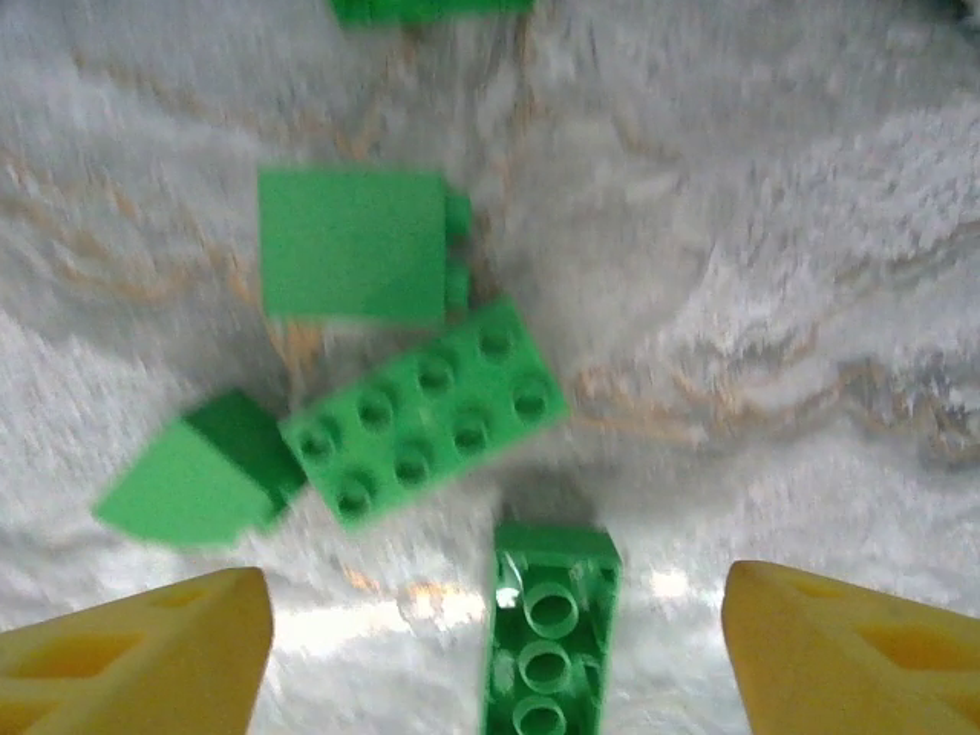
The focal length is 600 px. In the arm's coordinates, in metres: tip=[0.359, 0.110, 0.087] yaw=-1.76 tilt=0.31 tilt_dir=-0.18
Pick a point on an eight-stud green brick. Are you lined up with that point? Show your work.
Eight-stud green brick: at (421, 414)
Going straight down, the gripper lands at: (497, 464)
Error right in the picture ≈ -0.017 m
Error up in the picture ≈ 0.019 m
Picture right, in the arm's axes = (cos(yaw), sin(yaw)) = (cos(-1.76), sin(-1.76)) = (-0.188, -0.982)
Picture up, in the arm's axes = (-sin(yaw), cos(yaw)) = (0.982, -0.188)
Move = error right × picture right + error up × picture up = -0.017 × (-0.188, -0.982) + 0.019 × (0.982, -0.188) = (0.022, 0.013) m
New position = tip + move = (0.359, 0.110) + (0.022, 0.013) = (0.381, 0.123) m
Distance to move = √(0.022² + 0.013²) = 0.026 m
Lined up (within 0.02 m)? 0.026 ≥ 0.02, so no
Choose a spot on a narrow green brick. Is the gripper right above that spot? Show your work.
Narrow green brick: at (552, 628)
Going straight down, the gripper lands at: (497, 464)
Error right in the picture ≈ 0.013 m
Error up in the picture ≈ -0.036 m
Picture right, in the arm's axes = (cos(yaw), sin(yaw)) = (cos(-1.76), sin(-1.76)) = (-0.188, -0.982)
Picture up, in the arm's axes = (-sin(yaw), cos(yaw)) = (0.982, -0.188)
Move = error right × picture right + error up × picture up = 0.013 × (-0.188, -0.982) + (-0.036) × (0.982, -0.188) = (-0.038, -0.006) m
New position = tip + move = (0.359, 0.110) + (-0.038, -0.006) = (0.321, 0.104) m
Distance to move = √((-0.038)² + (-0.006)²) = 0.038 m
Lined up (within 0.02 m)? 0.038 ≥ 0.02, so no
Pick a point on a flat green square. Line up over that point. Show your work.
Flat green square: at (352, 245)
Going straight down, the gripper lands at: (497, 464)
Error right in the picture ≈ -0.028 m
Error up in the picture ≈ 0.058 m
Picture right, in the arm's axes = (cos(yaw), sin(yaw)) = (cos(-1.76), sin(-1.76)) = (-0.188, -0.982)
Picture up, in the arm's axes = (-sin(yaw), cos(yaw)) = (0.982, -0.188)
Move = error right × picture right + error up × picture up = -0.028 × (-0.188, -0.982) + 0.058 × (0.982, -0.188) = (0.062, 0.017) m
New position = tip + move = (0.359, 0.110) + (0.062, 0.017) = (0.421, 0.127) m
Distance to move = √(0.062² + 0.017²) = 0.064 m
Lined up before the move (within 0.02 m)? 0.064 ≥ 0.02, so no
